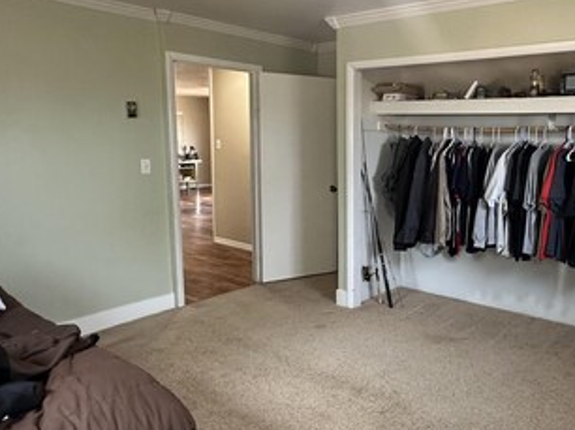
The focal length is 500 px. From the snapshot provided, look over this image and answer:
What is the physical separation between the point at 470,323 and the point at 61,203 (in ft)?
9.43

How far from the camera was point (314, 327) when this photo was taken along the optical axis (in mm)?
3597

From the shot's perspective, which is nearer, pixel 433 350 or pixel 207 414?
pixel 207 414

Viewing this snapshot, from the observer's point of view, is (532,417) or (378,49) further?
(378,49)

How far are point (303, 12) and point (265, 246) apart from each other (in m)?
2.03

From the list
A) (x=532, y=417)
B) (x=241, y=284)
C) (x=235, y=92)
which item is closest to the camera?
(x=532, y=417)

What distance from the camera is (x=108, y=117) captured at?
3765 millimetres

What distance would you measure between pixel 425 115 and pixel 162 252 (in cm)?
229

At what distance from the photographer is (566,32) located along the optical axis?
98.4 inches

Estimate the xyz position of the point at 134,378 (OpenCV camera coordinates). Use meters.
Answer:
(-0.45, 0.51, 1.75)

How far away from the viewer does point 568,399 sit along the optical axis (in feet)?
7.92

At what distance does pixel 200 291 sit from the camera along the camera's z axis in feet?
15.1

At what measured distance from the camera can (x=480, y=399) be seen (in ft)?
8.24

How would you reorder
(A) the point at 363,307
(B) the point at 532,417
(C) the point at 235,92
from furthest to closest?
1. (C) the point at 235,92
2. (A) the point at 363,307
3. (B) the point at 532,417

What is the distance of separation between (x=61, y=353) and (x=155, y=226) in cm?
226

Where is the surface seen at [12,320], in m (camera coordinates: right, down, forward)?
(-1.05, 0.42, 2.32)

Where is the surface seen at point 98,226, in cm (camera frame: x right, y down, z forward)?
(-123, 7, 382)

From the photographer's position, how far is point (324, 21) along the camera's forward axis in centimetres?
391

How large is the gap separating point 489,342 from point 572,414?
0.88 m

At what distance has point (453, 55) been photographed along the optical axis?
3049mm

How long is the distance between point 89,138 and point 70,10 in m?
0.81

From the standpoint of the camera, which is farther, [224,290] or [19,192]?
[224,290]

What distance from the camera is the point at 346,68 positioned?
12.1 ft
